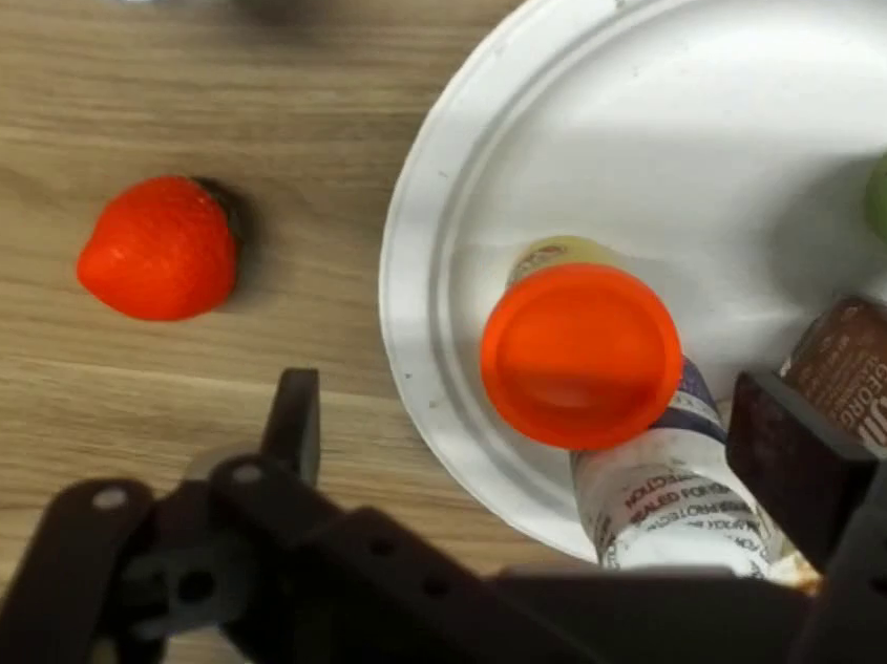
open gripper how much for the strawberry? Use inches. 1.7
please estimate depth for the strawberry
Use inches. 8.5
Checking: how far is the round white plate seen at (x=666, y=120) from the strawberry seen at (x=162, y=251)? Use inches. 5.9
